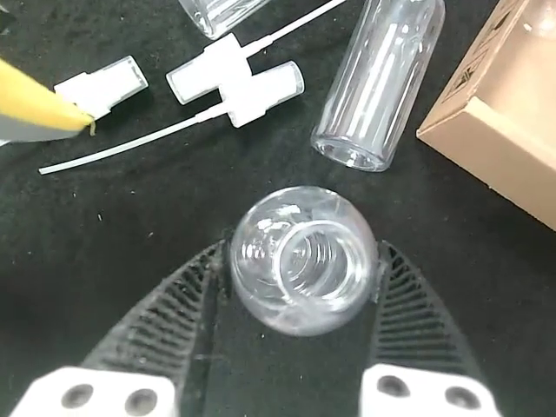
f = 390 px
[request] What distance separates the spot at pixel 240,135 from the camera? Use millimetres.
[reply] ~216 millimetres
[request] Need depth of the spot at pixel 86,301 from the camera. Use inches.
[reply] ~8.2 inches
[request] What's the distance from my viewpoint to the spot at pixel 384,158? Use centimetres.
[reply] ~20.0 centimetres
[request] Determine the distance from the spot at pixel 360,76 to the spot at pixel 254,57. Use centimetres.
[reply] ~5.9 centimetres
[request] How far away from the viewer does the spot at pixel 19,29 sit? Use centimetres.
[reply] ~21.6 centimetres
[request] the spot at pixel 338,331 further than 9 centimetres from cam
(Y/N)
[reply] Y
